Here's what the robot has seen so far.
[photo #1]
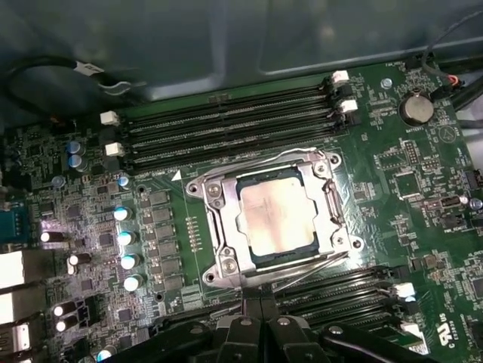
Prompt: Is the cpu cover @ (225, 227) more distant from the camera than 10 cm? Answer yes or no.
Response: yes

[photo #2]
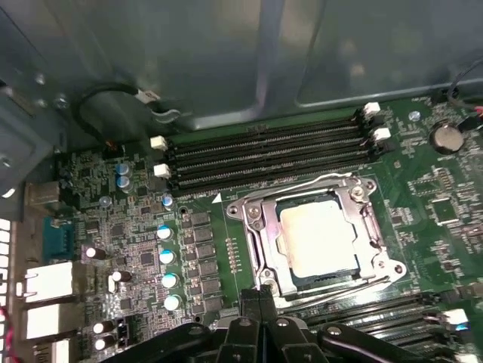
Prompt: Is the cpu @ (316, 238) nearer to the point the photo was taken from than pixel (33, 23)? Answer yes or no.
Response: no

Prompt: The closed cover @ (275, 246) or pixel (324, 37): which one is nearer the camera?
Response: pixel (324, 37)

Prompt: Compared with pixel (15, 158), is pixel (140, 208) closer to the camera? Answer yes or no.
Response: no

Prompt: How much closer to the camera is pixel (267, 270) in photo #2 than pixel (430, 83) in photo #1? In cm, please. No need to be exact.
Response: 3 cm

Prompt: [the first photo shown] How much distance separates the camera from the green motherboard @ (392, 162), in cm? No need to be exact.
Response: about 20 cm

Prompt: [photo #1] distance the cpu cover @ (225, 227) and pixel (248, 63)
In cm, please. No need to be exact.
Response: about 10 cm

